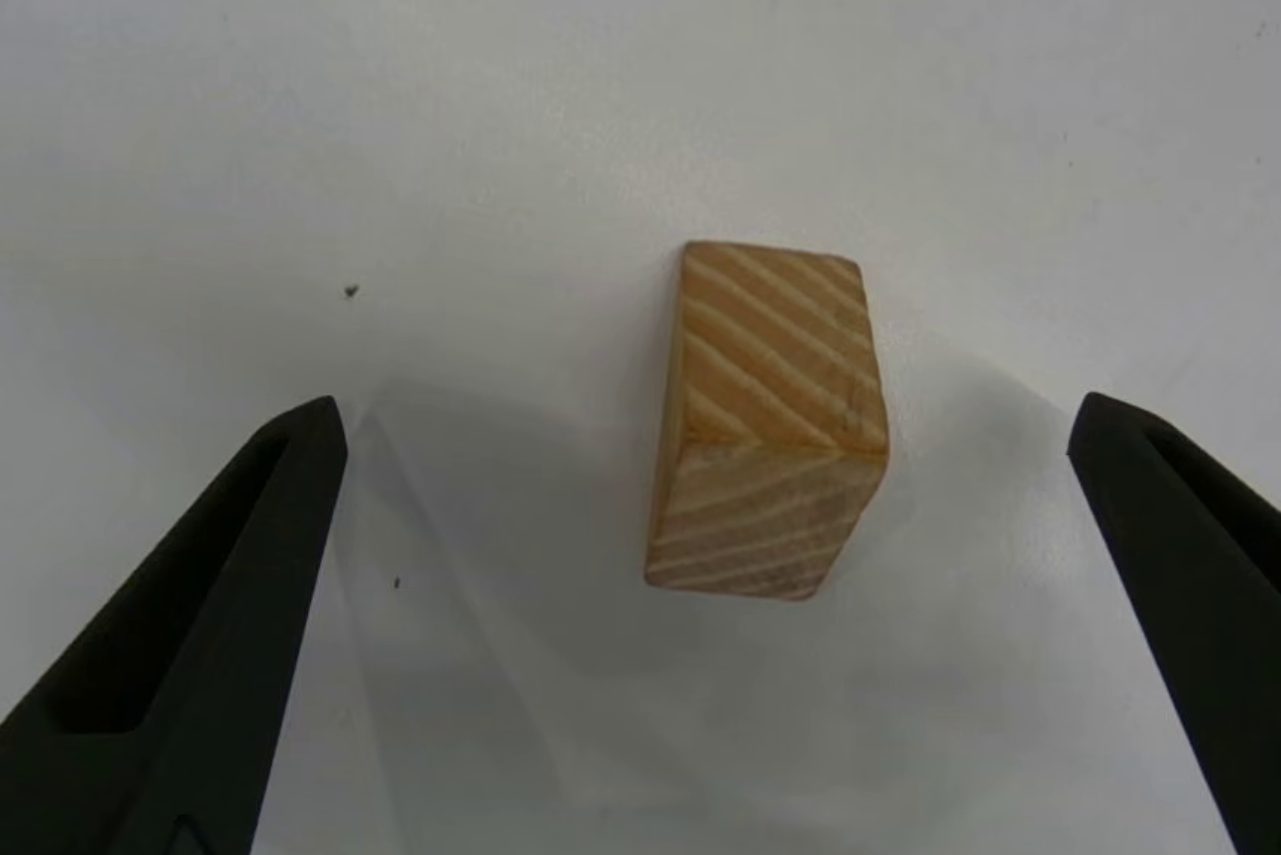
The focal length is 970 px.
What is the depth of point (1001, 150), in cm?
13.4
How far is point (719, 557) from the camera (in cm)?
13.2
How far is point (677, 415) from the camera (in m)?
0.12
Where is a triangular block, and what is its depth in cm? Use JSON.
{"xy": [766, 427], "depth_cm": 11.4}
